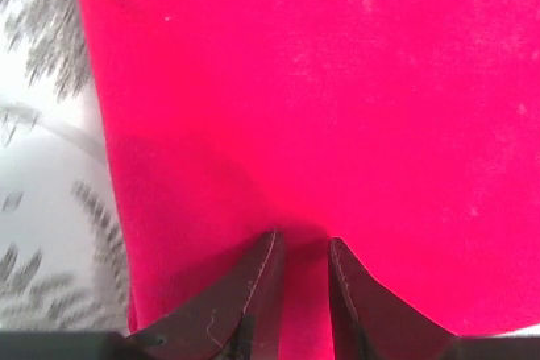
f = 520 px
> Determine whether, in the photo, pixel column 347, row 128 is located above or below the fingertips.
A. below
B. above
B
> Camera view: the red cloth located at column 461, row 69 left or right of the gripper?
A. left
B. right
B
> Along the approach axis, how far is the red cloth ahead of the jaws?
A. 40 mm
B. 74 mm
A
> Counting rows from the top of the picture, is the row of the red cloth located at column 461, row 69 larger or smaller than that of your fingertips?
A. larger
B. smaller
B
